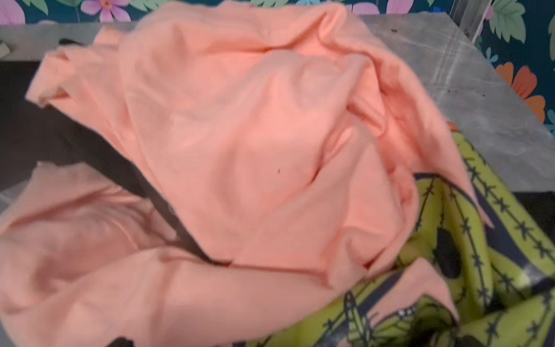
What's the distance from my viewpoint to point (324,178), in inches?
5.3
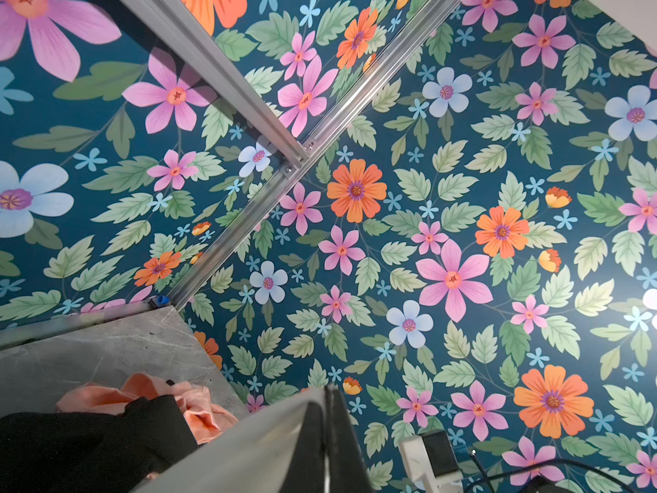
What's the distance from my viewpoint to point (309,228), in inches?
22.9
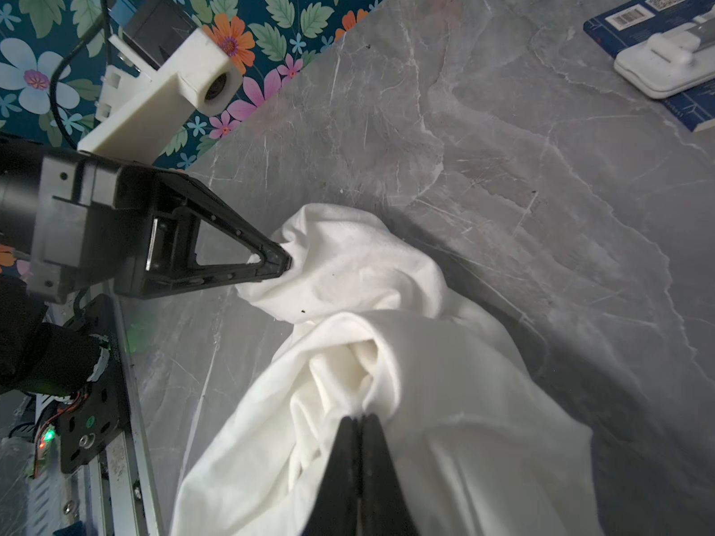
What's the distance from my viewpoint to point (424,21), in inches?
18.8
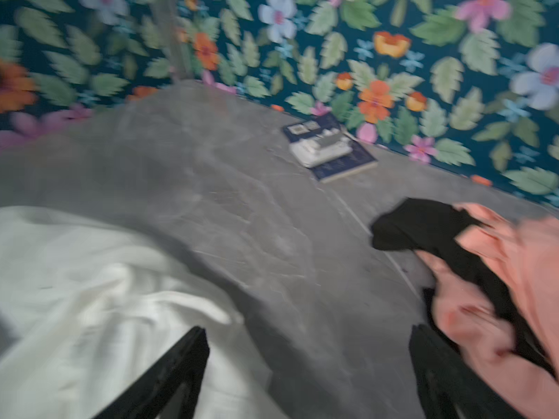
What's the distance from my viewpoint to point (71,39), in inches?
22.1
